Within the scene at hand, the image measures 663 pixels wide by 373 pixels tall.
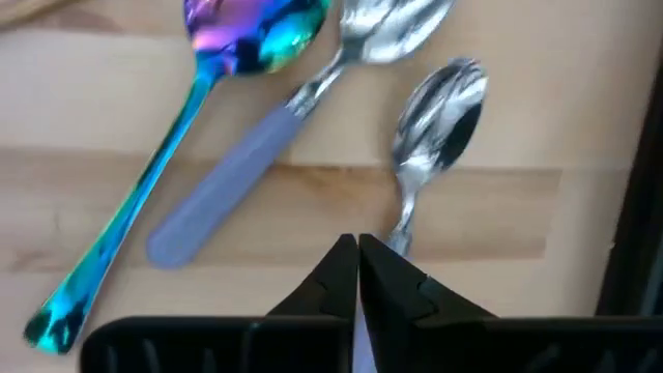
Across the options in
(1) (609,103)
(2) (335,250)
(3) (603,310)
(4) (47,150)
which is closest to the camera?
(2) (335,250)

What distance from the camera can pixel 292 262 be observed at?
146mm

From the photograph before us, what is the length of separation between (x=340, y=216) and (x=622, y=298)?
0.152 metres

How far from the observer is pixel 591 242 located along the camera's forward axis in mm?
166

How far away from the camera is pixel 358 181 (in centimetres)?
14.0

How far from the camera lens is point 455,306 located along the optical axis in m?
0.062

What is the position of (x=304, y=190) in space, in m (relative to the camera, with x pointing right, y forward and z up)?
(-0.010, 0.139, 0.000)

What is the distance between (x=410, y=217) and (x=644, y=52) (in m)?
0.124

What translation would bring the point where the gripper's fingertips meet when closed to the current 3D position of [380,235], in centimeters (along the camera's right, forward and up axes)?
(1.2, 3.9, -0.2)

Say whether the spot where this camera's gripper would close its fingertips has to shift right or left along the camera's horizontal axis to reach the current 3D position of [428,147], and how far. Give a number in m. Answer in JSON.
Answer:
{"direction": "right", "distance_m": 0.030}

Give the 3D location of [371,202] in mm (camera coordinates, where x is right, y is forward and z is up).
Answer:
(18, 144, -6)

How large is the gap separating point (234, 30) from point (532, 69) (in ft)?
0.398

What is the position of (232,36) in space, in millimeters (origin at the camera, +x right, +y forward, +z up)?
(-32, 111, 51)

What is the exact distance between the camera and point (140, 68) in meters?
0.120

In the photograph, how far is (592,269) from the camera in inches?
6.68

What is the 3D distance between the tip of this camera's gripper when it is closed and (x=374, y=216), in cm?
3.8

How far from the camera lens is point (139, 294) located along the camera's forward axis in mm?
141

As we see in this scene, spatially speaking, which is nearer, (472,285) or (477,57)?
(477,57)

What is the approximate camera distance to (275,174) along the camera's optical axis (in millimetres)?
136

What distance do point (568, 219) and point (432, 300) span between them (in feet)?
0.448

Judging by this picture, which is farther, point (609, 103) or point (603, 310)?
point (603, 310)

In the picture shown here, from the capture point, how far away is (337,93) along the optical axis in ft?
0.427

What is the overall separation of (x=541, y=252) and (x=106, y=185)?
7.72 inches

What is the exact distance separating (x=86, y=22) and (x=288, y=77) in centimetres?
7.1

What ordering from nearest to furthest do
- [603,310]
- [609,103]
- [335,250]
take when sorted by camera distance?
[335,250]
[609,103]
[603,310]

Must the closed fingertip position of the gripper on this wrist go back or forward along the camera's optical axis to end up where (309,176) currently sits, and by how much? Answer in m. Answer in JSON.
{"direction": "forward", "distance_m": 0.029}

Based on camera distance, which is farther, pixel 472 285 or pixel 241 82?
pixel 472 285
